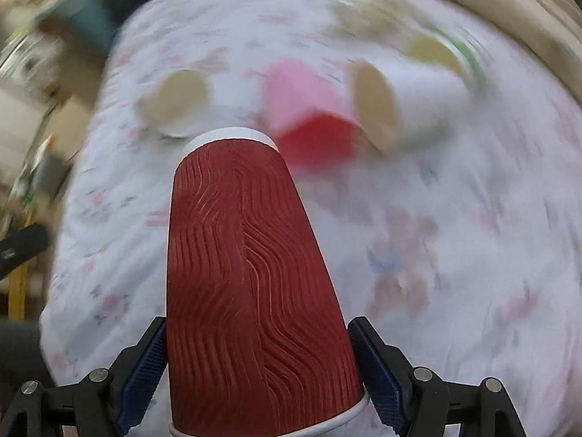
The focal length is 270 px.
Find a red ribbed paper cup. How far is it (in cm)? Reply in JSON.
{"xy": [250, 282], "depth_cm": 8.2}
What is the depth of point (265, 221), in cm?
9.4
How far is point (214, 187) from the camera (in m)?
0.104
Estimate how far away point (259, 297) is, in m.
0.080
